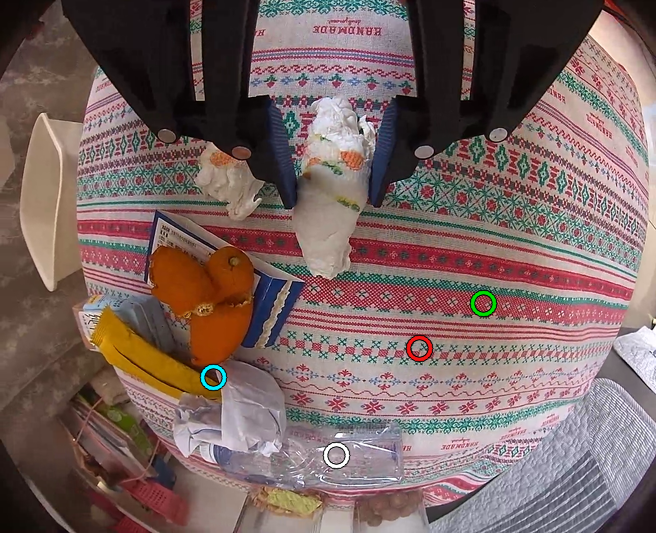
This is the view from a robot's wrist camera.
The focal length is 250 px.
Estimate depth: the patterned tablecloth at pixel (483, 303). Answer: 14.3 cm.
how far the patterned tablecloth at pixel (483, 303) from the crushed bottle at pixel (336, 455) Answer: 15.3 cm.
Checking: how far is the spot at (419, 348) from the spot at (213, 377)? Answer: 15.7 cm.
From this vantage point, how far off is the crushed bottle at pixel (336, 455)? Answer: 15.0 cm.
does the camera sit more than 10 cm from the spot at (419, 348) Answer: Yes.
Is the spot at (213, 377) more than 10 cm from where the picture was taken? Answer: Yes.
